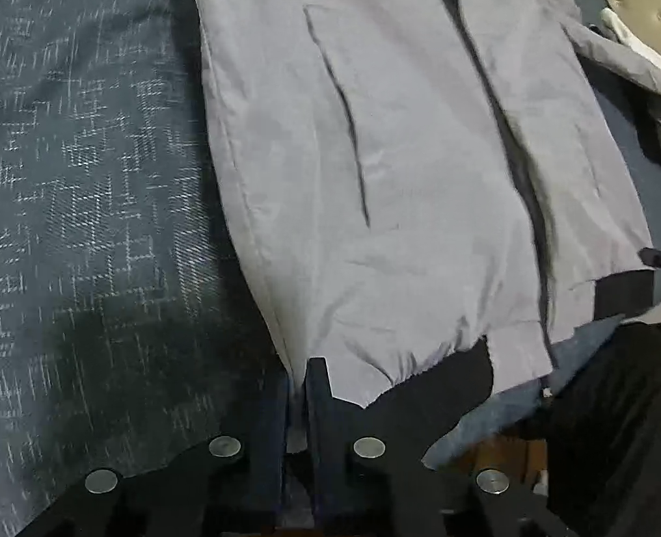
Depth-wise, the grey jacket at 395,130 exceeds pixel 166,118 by 6.9 centimetres.
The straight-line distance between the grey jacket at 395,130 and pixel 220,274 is 14.2 centimetres.
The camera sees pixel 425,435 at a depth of 20.7 centimetres.
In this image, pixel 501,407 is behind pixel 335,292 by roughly 7.9 centimetres.
